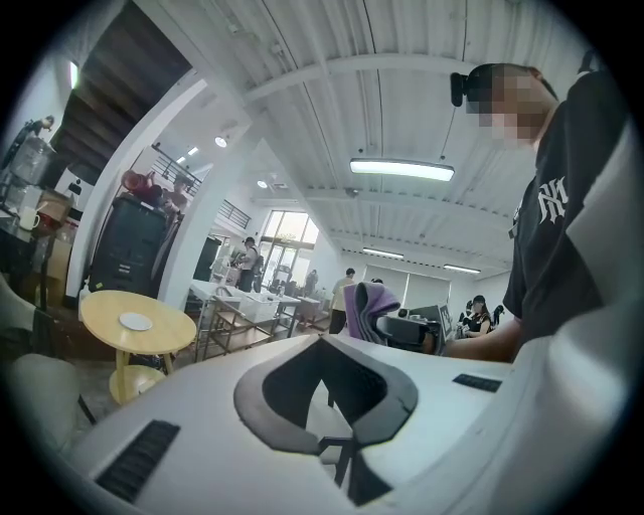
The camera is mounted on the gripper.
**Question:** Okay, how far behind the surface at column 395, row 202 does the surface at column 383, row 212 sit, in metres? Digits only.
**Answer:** 0.60

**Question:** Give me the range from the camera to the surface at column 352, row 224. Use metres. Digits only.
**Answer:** 3.64

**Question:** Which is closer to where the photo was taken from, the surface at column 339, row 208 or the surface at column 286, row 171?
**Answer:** surface at column 286, row 171

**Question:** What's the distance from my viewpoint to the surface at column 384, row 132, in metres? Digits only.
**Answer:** 1.31

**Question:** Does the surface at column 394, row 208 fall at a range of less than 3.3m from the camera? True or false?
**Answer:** True

